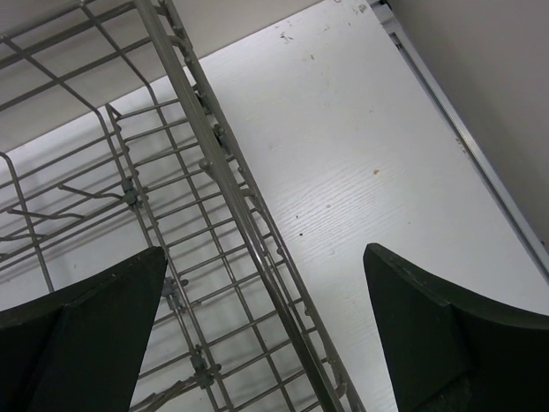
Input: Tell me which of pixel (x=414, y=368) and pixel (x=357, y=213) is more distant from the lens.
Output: pixel (x=357, y=213)
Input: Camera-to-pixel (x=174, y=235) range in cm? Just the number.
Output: 37.3
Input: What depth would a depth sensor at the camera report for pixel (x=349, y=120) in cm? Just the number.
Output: 39.4
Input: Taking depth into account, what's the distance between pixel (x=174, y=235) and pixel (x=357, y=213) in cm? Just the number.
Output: 19.7
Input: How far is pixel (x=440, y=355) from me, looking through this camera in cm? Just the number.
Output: 8.0
